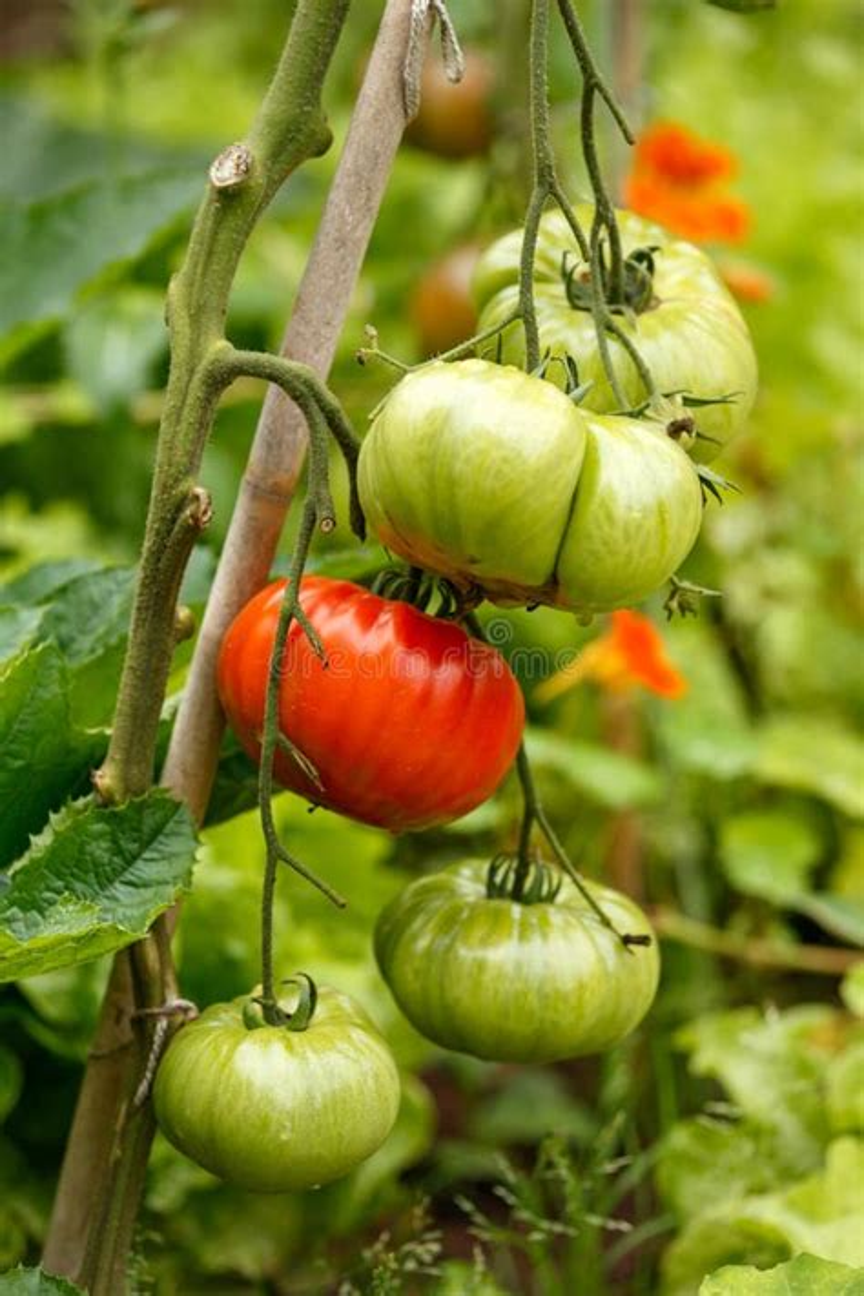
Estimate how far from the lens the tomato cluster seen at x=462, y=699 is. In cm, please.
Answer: It's roughly 74.5 cm from the lens.
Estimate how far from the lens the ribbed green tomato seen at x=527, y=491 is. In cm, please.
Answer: It's roughly 67.8 cm from the lens.
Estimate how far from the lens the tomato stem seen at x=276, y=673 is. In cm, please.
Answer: It's roughly 72.9 cm from the lens.
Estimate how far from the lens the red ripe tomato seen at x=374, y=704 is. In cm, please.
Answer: It's roughly 73.4 cm from the lens.
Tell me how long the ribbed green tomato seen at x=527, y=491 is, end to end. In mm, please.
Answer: Looks like 90 mm.
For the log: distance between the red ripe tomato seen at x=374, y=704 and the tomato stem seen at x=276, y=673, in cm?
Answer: About 2.9 cm apart.
